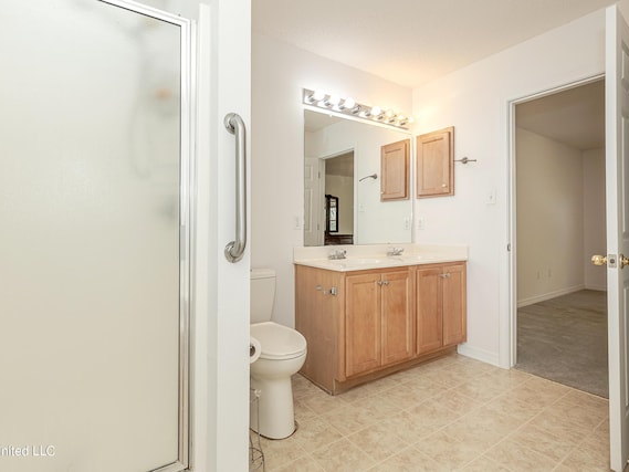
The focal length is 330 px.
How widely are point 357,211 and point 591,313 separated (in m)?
3.42

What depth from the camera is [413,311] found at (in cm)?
239

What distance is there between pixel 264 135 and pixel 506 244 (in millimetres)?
1986

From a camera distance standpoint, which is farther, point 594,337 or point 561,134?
point 561,134

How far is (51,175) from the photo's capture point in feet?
3.17

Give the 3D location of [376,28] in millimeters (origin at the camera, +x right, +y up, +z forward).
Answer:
(424, 1424, 2247)

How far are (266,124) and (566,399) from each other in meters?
2.62

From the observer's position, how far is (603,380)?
224cm

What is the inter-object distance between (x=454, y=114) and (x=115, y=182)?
2.75 meters

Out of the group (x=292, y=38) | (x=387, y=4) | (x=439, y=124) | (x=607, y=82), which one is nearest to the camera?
(x=607, y=82)

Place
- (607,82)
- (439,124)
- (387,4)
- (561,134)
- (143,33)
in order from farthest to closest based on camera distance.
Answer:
(561,134) → (439,124) → (387,4) → (607,82) → (143,33)

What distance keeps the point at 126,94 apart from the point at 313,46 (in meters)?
1.83

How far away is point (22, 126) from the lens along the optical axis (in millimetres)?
932

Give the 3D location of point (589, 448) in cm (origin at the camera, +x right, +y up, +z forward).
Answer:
(130, -100, 155)

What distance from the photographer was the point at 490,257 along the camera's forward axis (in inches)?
102

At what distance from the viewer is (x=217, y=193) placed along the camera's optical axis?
1.08 metres

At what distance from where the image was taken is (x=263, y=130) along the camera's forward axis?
233 cm

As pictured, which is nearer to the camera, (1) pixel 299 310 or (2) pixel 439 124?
(1) pixel 299 310

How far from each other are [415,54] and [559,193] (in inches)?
159

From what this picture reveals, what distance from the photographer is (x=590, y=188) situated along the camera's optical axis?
5586mm

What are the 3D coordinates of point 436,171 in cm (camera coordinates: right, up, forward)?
(110, 58, 296)

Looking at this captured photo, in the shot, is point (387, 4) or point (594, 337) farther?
point (594, 337)

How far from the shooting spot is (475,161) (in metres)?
2.70
